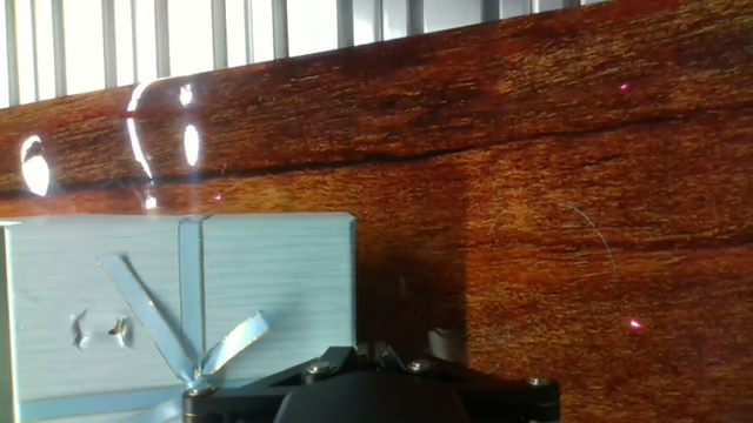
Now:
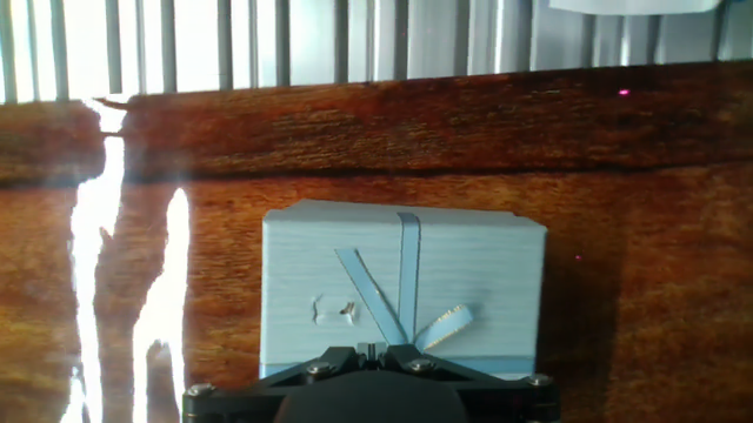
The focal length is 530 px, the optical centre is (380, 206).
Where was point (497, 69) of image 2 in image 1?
[255, 57]
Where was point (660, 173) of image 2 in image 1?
[436, 160]
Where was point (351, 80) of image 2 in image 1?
[119, 83]
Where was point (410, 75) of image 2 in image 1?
[172, 72]
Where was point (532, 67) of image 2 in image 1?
[289, 51]
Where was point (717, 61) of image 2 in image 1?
[486, 22]
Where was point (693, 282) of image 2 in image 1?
[491, 292]
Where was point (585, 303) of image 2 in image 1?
[370, 321]
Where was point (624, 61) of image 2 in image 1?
[386, 34]
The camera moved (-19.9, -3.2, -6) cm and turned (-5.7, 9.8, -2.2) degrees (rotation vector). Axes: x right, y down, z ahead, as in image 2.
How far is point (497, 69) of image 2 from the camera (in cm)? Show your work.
Same point in image 1: (255, 57)
Lens distortion: small
With the camera's turn undone = (255, 57) rotated by (5.7, -9.8, 2.2) degrees = (155, -20)
Shift in x = 155 − 497 = -342 px
Pixels from centre = 155 − 380 = -225 px
Depth = (focal length × move right − pixels from centre × move ahead) ÷ shift = (530 × (-19.9) − (-225) × (-6)) ÷ (-342) = (-10547 − 1350) ÷ (-342) = -11897 ÷ (-342) = 34.8 cm
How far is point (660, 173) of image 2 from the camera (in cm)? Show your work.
Same point in image 1: (436, 160)
Lens distortion: small
With the camera's turn undone = (436, 160) rotated by (5.7, -9.8, 2.2) degrees = (348, 107)
Shift in x = 348 − 660 = -312 px
Pixels from centre = 348 − 380 = -32 px
Depth = (focal length × move right − pixels from centre × move ahead) ÷ shift = (530 × (-19.9) − (-32) × (-6)) ÷ (-312) = (-10547 − 192) ÷ (-312) = -10739 ÷ (-312) = 34.4 cm
